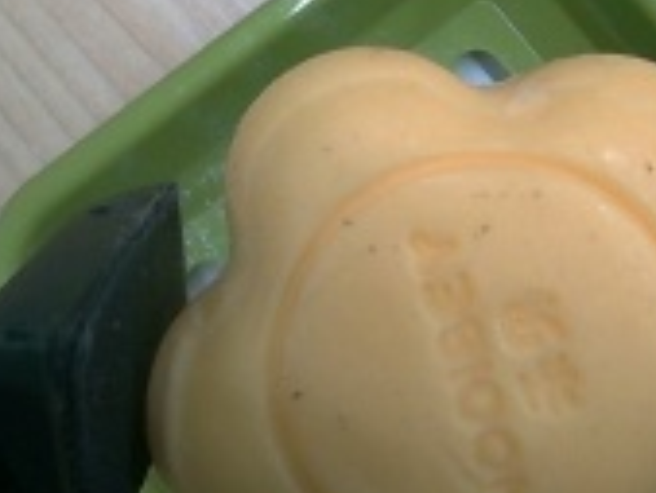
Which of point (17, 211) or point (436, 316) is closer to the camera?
point (436, 316)

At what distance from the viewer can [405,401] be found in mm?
66

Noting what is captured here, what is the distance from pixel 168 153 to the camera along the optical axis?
6.15 inches

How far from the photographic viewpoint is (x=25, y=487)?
0.225 feet

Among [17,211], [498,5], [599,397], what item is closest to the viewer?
[599,397]

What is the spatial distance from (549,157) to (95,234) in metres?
0.04

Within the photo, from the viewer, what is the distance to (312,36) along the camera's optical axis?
156 millimetres

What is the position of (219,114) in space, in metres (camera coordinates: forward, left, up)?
(0.156, 0.019, 0.024)

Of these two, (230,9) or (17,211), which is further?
(230,9)

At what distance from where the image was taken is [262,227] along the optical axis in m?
0.07

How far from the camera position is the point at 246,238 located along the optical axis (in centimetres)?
7.4

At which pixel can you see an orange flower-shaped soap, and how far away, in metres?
(475,359), 0.065 metres

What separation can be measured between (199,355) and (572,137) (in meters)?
0.04

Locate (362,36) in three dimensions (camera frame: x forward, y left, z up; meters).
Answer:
(0.166, -0.007, 0.042)

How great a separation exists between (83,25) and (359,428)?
0.483ft

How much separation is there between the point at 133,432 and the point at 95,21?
0.429 feet

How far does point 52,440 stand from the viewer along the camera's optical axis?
67 millimetres

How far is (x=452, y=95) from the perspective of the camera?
0.241ft
